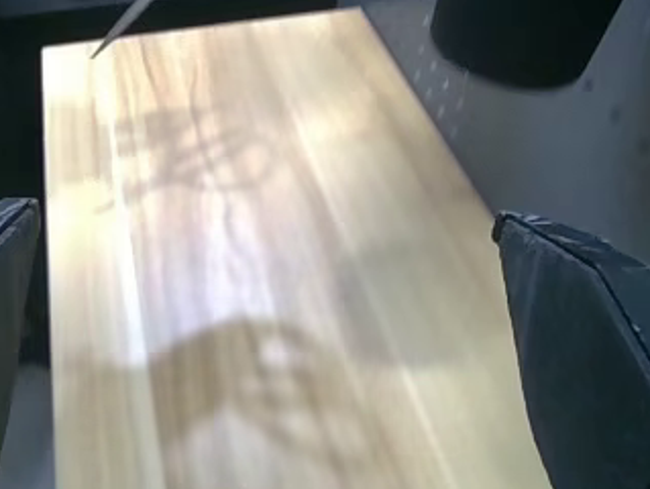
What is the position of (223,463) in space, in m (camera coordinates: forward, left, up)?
(0.411, 0.052, -0.110)

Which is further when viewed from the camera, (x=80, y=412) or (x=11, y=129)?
(x=11, y=129)

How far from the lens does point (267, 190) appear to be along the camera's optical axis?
1.835 feet

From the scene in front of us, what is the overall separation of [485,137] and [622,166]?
0.145 meters

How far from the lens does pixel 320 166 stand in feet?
1.918

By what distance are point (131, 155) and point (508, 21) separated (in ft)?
1.149

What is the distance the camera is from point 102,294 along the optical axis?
479 mm

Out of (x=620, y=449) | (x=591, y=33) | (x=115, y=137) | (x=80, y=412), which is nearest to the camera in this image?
(x=620, y=449)

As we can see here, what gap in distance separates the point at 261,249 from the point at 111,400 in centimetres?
14.3

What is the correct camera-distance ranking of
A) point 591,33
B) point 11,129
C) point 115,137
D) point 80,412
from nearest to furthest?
point 591,33 → point 80,412 → point 115,137 → point 11,129

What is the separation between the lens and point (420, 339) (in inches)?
18.91

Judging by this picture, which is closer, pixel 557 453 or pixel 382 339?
pixel 557 453

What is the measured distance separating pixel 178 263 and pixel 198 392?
0.097m

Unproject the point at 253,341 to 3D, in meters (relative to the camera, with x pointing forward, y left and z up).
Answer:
(0.467, 0.042, -0.055)

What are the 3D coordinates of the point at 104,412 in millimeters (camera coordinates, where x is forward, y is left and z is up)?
(422, 117, -89)

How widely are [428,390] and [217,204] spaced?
0.619 ft

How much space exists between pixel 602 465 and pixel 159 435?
34.8 centimetres

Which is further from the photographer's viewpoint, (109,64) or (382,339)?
(109,64)

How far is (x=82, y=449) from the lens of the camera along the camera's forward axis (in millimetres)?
406

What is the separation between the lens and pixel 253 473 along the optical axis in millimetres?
408

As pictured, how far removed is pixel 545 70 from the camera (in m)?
0.305

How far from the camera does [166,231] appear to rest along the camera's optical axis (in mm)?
523

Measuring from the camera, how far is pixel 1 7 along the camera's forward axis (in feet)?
2.988
